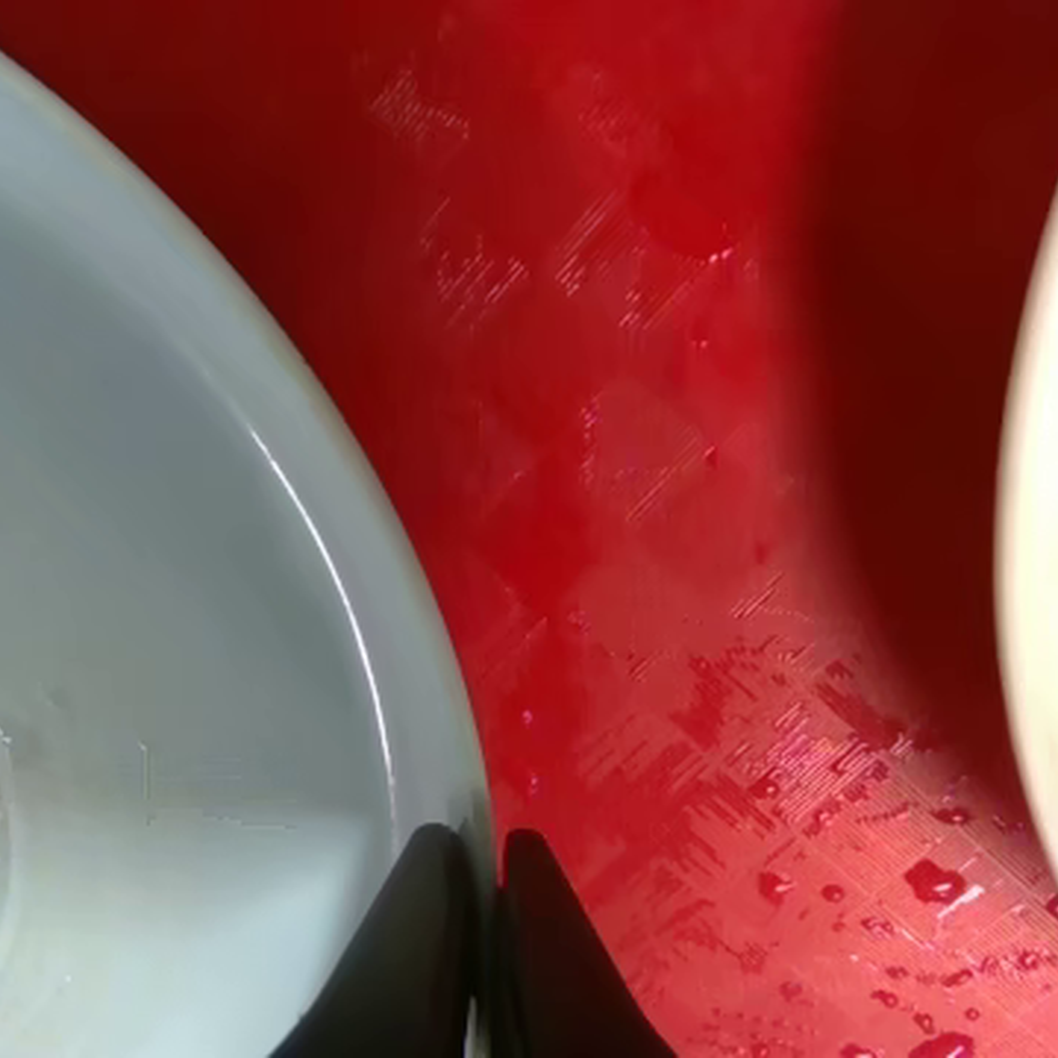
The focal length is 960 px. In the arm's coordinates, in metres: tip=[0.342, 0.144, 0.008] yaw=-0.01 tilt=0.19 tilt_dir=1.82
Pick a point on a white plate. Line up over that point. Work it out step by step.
White plate: at (10, 745)
Spot straight below the gripper: (481, 806)
Error right in the picture ≈ -0.057 m
Error up in the picture ≈ 0.003 m
Picture right, in the arm's axes = (cos(yaw), sin(yaw)) = (cos(-0.01), sin(-0.01)) = (1.000, -0.010)
Picture up, in the arm's axes = (-sin(yaw), cos(yaw)) = (0.010, 1.000)
Move = error right × picture right + error up × picture up = -0.057 × (1.000, -0.010) + 0.003 × (0.010, 1.000) = (-0.057, 0.004) m
New position = tip + move = (0.342, 0.144) + (-0.057, 0.004) = (0.285, 0.148) m
Distance to move = √((-0.057)² + 0.004²) = 0.057 m
Already lined up (within 0.02 m)? 0.057 ≥ 0.02, so no
